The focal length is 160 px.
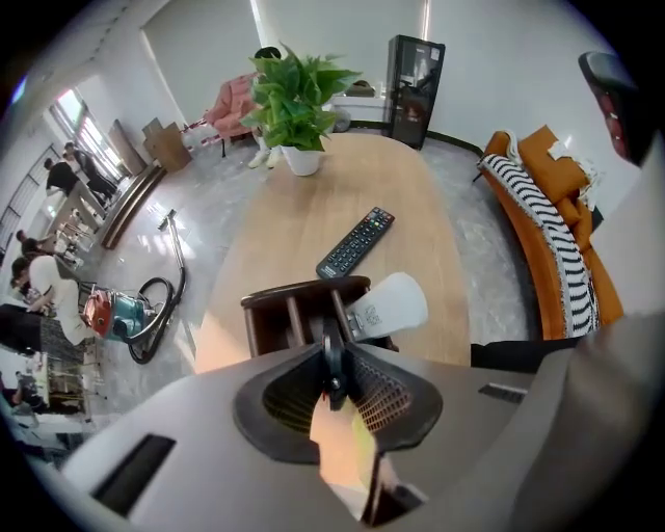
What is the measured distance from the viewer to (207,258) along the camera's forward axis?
34.64 inches

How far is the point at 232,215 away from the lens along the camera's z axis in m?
1.02

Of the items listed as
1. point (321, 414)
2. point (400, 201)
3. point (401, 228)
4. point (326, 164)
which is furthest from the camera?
point (326, 164)

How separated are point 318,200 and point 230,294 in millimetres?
288

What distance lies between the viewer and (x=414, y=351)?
21.6cm

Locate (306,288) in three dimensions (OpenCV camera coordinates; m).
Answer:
(-0.025, 0.020, 0.159)

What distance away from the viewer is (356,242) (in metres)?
0.28

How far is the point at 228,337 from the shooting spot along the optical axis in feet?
0.79

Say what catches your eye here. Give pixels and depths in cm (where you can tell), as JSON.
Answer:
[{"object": "brown holder", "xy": [287, 311]}, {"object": "white remote", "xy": [391, 304], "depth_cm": 14.0}]

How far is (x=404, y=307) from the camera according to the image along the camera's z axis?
0.423 ft

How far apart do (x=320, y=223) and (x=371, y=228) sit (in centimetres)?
10.9

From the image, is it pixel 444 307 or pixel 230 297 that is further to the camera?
pixel 230 297

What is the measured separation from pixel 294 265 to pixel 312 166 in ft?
0.98

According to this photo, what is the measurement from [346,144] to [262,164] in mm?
1217

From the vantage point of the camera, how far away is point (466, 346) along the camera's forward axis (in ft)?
0.68

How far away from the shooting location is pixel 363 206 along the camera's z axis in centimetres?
34.7

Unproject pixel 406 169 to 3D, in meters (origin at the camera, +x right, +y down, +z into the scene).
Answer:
(0.233, -0.304, 0.409)

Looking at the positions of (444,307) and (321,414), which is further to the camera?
(444,307)
